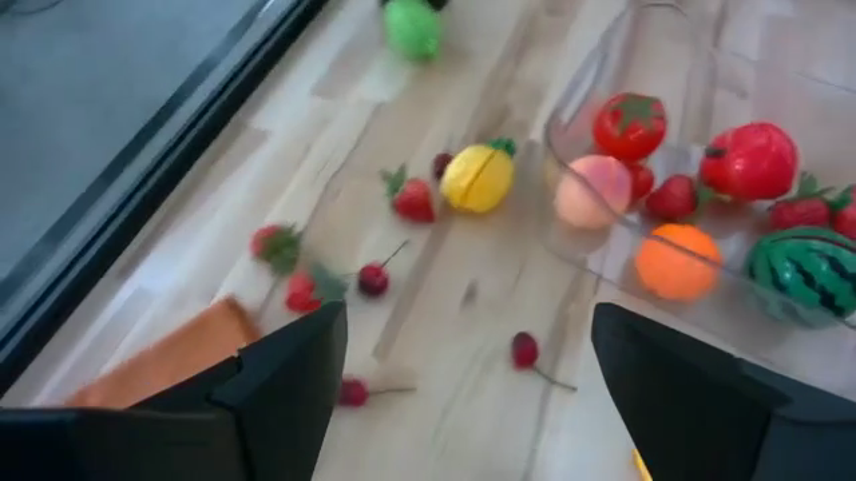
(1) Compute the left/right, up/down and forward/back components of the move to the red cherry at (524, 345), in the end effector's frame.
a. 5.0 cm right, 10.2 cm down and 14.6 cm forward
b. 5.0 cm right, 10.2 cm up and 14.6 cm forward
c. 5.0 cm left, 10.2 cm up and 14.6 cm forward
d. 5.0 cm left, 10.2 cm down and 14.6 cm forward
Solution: a
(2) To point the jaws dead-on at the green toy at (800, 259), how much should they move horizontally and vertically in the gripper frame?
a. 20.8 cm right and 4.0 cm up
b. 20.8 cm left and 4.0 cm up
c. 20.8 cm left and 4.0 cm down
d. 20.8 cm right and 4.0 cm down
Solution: d
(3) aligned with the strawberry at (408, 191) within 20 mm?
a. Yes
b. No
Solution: b
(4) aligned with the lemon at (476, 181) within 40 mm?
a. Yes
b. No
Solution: a
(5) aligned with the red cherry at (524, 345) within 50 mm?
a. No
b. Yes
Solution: a
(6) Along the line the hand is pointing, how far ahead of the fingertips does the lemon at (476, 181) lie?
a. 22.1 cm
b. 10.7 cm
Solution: a
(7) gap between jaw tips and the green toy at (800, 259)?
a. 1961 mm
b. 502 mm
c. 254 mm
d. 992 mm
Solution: c
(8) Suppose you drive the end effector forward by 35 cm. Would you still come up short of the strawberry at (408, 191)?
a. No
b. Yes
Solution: a
